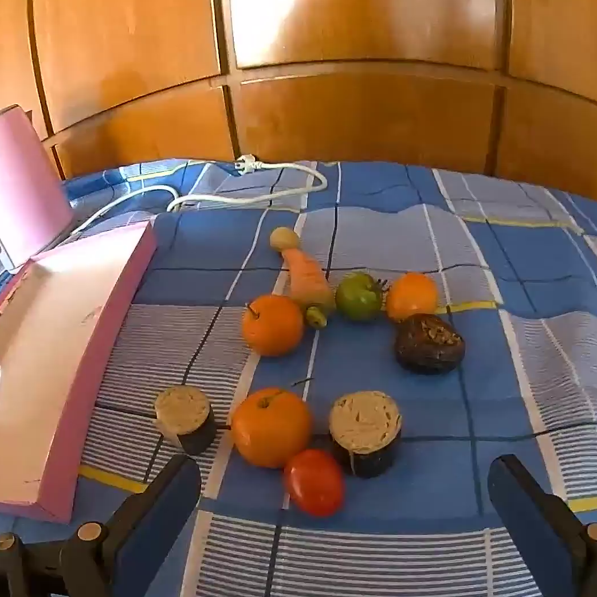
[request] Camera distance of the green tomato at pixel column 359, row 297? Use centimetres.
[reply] 23
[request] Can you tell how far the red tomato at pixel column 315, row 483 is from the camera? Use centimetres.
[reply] 14
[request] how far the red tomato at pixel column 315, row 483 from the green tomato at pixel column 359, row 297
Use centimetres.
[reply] 13
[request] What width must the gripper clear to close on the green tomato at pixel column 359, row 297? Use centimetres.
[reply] 3
